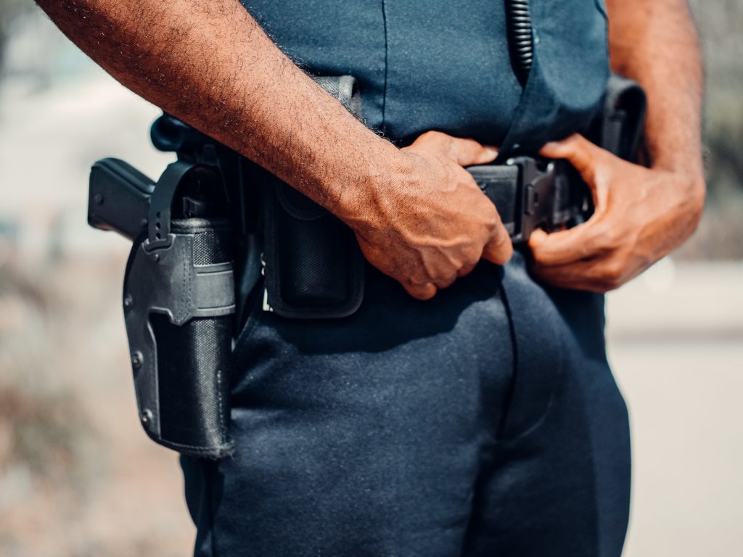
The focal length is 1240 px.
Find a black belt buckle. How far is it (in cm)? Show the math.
Position in the image: (547, 196)
Edges: (525, 241), (562, 160)
Apparent size = sqrt((562 - 525)^2 + (241 - 160)^2) = 89 px
Physical size ≈ 6.5 cm
Depth = focal length * physical size / apparent size = 1240 * 6.5 / 89 = 90.6 cm
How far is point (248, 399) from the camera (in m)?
0.84
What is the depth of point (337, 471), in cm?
82.6
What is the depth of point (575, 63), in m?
0.90
